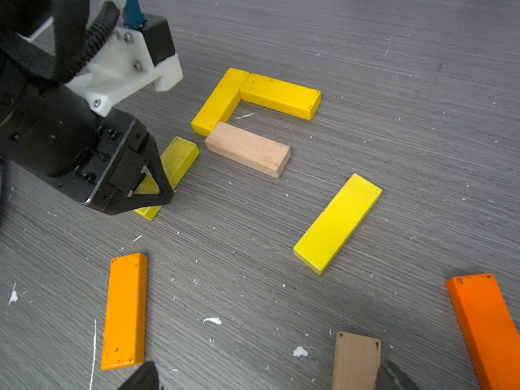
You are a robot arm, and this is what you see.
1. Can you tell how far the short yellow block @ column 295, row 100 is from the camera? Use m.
0.299 m
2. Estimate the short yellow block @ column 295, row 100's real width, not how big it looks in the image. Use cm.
3.4 cm
